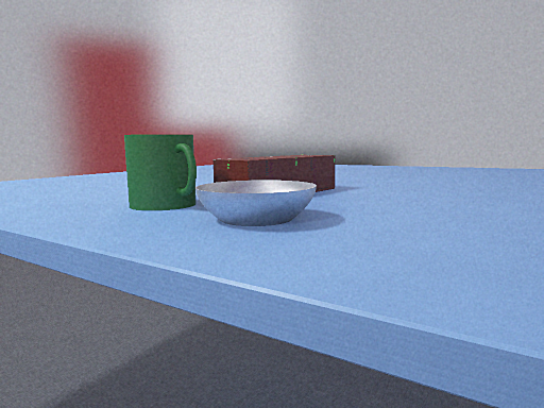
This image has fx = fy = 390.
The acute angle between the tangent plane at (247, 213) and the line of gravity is 39 deg.
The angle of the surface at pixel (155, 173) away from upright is 0 deg.
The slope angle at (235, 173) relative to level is 90 deg.
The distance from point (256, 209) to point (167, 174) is 17 centimetres.
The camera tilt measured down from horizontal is 9 deg.
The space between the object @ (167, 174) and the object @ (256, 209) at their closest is 3 centimetres.
